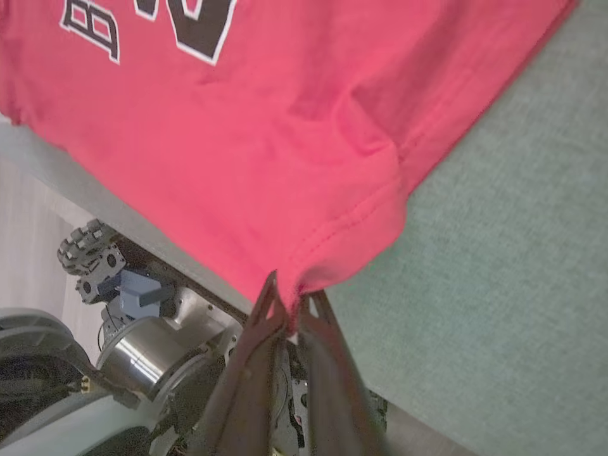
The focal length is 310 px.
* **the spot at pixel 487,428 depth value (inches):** 6.5
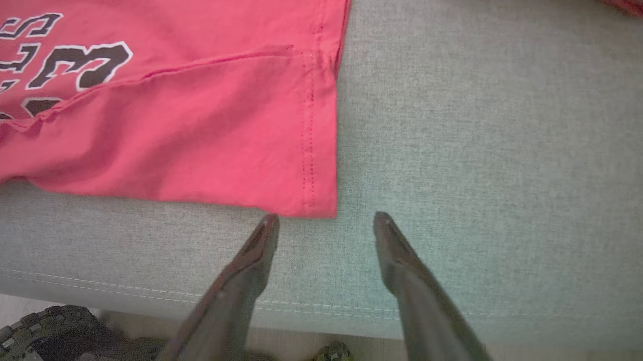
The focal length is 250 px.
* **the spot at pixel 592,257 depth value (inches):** 5.1
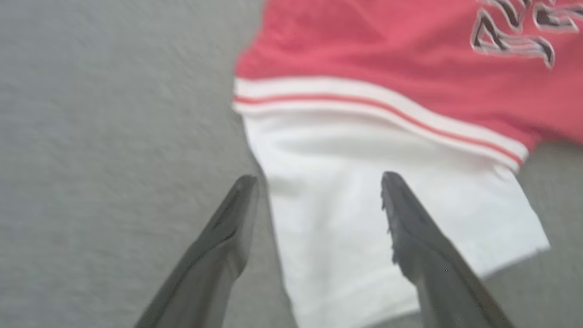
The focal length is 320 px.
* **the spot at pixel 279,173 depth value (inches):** 5.8
